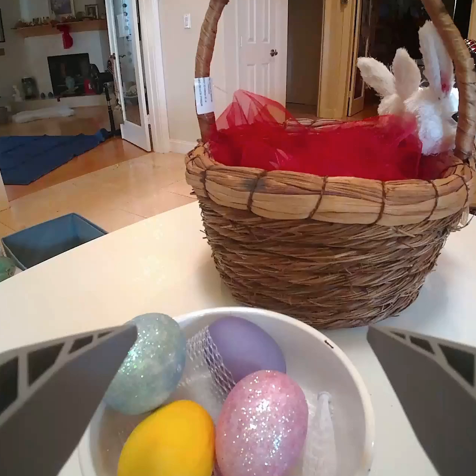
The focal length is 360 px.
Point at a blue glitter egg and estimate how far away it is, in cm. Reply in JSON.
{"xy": [149, 370], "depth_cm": 16.0}
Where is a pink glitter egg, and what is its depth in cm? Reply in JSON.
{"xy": [262, 428], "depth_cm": 15.3}
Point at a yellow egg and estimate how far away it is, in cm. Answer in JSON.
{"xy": [164, 459], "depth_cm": 14.3}
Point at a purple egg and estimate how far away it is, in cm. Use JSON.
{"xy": [246, 352], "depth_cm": 19.7}
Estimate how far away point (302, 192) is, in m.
0.218
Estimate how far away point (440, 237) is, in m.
0.248
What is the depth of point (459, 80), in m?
0.251
